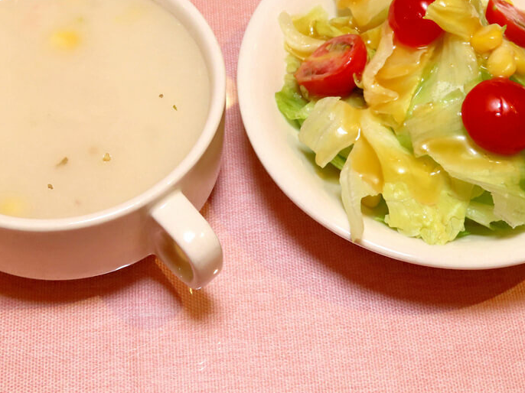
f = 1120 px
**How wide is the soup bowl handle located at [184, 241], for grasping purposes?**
Approx. 1.8 centimetres

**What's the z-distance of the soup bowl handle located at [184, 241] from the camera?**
Approx. 32.0 centimetres

